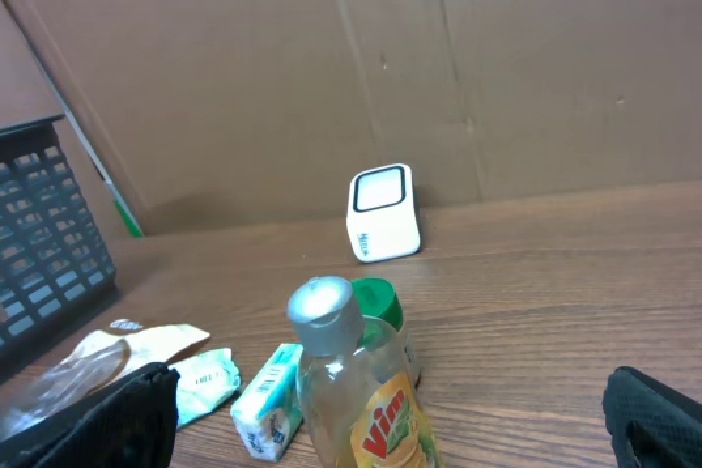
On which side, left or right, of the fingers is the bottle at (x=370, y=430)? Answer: left
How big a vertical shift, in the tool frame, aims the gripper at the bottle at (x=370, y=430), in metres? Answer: 0.096 down
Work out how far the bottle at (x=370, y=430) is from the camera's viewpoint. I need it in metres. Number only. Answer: 0.198
